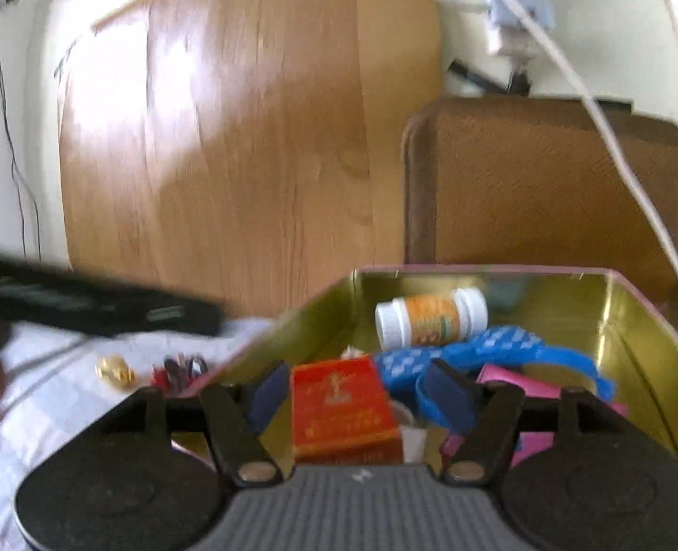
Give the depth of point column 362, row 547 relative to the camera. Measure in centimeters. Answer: 4 centimeters
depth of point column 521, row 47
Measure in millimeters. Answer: 277 millimeters
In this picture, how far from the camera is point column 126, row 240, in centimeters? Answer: 53 centimeters
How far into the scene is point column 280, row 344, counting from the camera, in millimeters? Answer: 279 millimeters
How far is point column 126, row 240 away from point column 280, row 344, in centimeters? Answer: 43 centimeters
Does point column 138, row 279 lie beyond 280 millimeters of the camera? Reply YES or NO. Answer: YES
